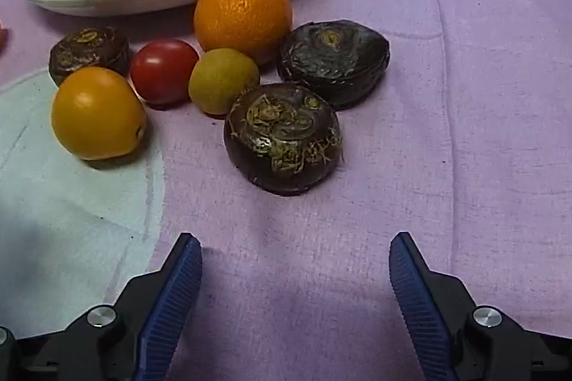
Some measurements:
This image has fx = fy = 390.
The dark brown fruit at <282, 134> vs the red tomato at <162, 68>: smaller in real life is the red tomato.
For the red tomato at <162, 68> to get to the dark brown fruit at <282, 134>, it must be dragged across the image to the right.
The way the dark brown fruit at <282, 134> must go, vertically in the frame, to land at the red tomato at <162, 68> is up.
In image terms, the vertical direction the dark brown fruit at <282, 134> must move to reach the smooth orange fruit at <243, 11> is up.
